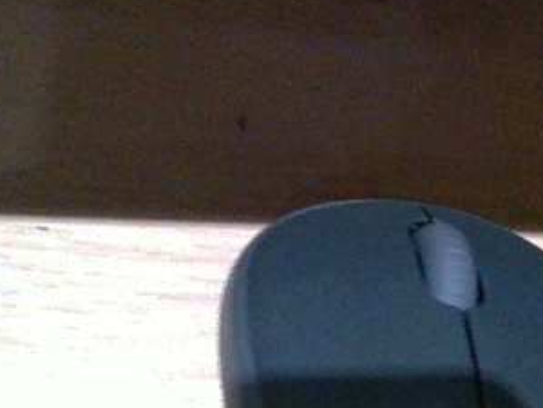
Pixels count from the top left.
The distance between the lens and the spot at (397,162) is 0.135 meters.
The spot at (26,236) appears at a camera distance of 0.120 meters.
The distance from the camera to the spot at (187,116) is 0.134 meters.
Looking at the spot at (276,133) and the spot at (147,378), the camera sits closer to the spot at (147,378).
